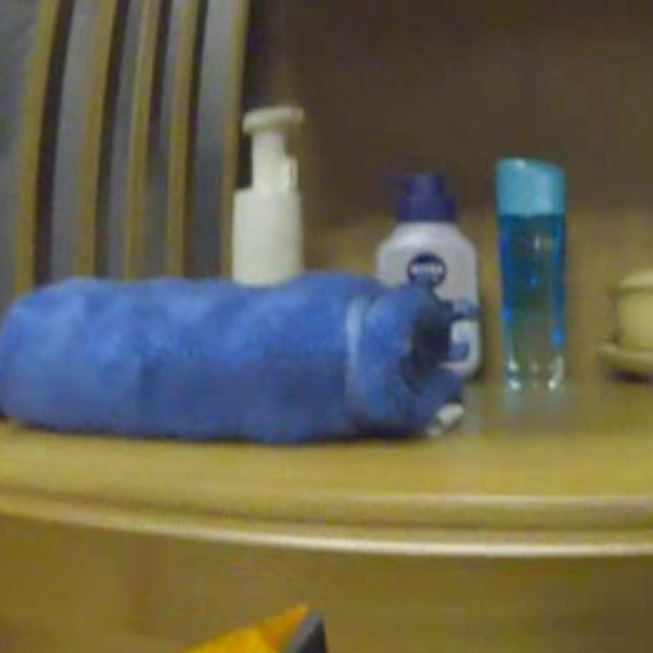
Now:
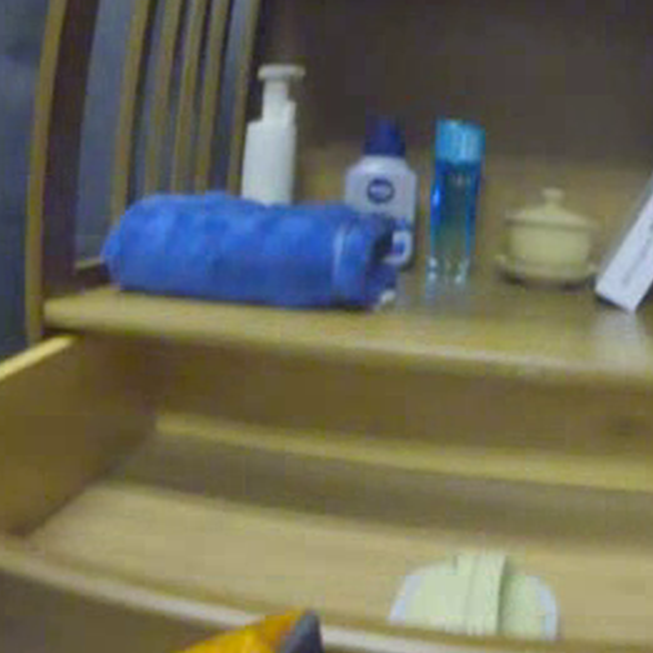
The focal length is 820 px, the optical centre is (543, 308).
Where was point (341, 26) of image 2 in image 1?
[356, 75]
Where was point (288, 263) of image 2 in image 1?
[268, 364]
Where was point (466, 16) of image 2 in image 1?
[514, 35]
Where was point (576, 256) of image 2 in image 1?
out of view
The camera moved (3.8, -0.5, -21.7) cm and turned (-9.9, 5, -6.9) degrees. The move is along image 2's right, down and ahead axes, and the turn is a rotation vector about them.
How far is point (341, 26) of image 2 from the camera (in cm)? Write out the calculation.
In image 1: (356, 75)
Lens distortion: too large to triangulate
Estimated depth ≈ 72.3 cm
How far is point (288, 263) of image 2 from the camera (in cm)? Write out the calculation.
In image 1: (268, 364)
Lens distortion: too large to triangulate
Estimated depth ≈ 46.5 cm
